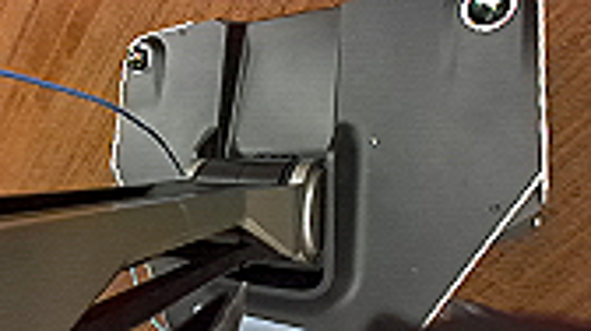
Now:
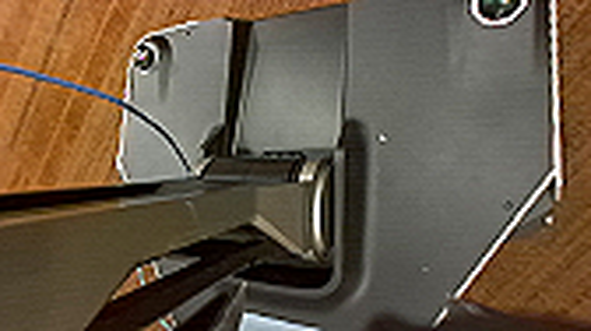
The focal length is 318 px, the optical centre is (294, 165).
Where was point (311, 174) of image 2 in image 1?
[301, 177]
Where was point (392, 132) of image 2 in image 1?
[383, 135]
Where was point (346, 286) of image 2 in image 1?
[338, 287]
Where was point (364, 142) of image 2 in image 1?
[355, 146]
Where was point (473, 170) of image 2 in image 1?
[462, 174]
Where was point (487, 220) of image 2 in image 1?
[475, 222]
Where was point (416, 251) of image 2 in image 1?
[407, 253]
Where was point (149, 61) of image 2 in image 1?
[143, 62]
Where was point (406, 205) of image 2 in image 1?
[396, 208]
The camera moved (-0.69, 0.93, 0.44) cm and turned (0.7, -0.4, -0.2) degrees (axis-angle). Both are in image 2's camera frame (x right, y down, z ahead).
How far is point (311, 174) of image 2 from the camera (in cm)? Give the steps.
Match in image 1: (301, 177)
Lens distortion: small
Corrected for the turn = (301, 177) rotated by (-0.7, 0.4, 0.2) degrees = (303, 181)
Parallax in x = 303 - 311 = -8 px, too small to triangulate
Estimated depth ≈ 34.7 cm
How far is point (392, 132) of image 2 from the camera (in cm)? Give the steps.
Match in image 1: (383, 135)
Lens distortion: small
Corrected for the turn = (383, 135) rotated by (-0.7, 0.4, 0.2) degrees = (385, 139)
Parallax in x = 385 - 392 = -7 px, too small to triangulate
Estimated depth ≈ 39.7 cm
